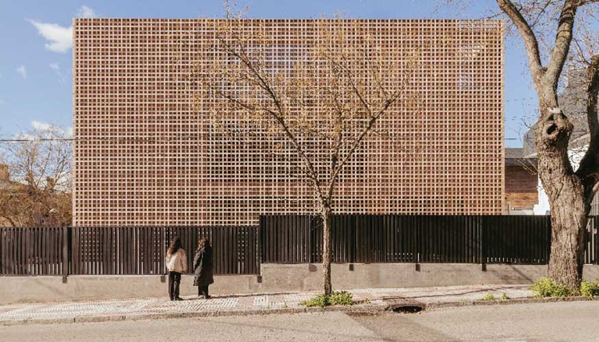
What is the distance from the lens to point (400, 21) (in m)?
16.1

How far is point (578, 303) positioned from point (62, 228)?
13801 mm

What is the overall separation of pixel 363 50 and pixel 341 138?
3597 millimetres

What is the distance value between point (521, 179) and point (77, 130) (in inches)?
1037

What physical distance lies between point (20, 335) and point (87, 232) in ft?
17.1

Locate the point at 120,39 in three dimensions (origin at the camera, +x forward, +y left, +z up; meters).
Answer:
(16.03, 6.05, 4.47)

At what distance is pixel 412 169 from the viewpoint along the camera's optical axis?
15742 millimetres

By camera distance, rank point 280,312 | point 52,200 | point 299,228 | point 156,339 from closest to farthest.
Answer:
point 156,339 → point 280,312 → point 299,228 → point 52,200

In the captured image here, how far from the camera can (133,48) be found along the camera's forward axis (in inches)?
631

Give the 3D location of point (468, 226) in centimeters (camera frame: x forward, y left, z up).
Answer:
(1378, -493, -163)

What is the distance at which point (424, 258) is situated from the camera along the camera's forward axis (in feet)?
44.6

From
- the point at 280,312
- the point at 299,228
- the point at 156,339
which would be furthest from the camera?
the point at 299,228

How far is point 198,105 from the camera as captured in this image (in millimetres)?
11688

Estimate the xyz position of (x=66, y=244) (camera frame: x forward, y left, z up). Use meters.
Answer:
(13.96, 6.89, -2.17)

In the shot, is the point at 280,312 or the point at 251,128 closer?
the point at 280,312

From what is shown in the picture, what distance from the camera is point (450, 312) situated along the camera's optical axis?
10.0 meters

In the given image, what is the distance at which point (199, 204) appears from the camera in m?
15.8

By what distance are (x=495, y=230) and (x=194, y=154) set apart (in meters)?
9.80

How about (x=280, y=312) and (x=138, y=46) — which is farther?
(x=138, y=46)

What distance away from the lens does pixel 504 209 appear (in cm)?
1578

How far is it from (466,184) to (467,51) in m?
4.51

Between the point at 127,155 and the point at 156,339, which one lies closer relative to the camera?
the point at 156,339

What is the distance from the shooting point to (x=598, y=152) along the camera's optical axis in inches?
448
